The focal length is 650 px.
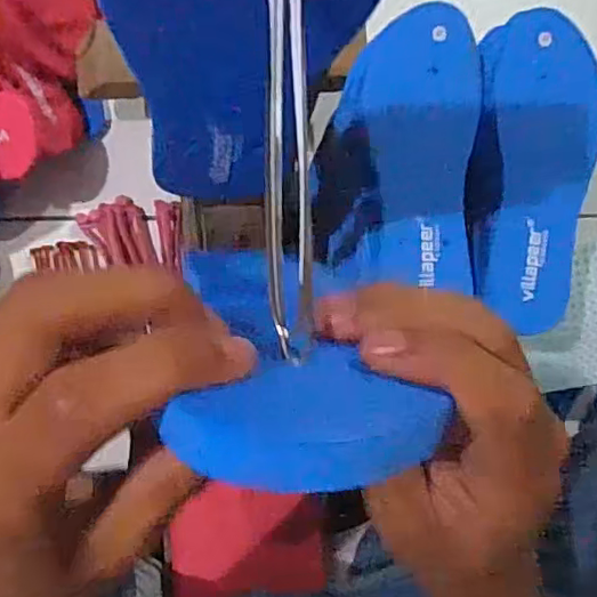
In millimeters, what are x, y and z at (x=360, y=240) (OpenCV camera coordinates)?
(47, -39, 504)

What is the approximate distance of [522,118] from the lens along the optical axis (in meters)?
0.525

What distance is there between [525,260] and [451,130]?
0.114 metres

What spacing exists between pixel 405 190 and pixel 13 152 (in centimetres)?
36.8

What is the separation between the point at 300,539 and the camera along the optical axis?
32.9 centimetres

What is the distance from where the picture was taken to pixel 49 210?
0.693m

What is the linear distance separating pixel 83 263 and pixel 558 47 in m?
0.480

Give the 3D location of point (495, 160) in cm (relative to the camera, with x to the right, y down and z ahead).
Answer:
(15.1, -10.0, 51.9)

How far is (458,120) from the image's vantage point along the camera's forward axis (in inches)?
20.63

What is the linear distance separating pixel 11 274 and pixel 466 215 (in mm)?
459

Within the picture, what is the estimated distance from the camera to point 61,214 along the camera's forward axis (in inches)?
27.48

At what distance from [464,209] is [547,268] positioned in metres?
0.079

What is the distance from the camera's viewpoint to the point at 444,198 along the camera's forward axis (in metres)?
0.513

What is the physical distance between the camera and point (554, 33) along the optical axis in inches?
21.16

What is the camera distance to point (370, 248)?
502 mm

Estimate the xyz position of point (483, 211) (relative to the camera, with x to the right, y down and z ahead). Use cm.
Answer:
(14.2, -6.1, 51.6)

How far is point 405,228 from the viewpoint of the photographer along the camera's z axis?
50.6 centimetres
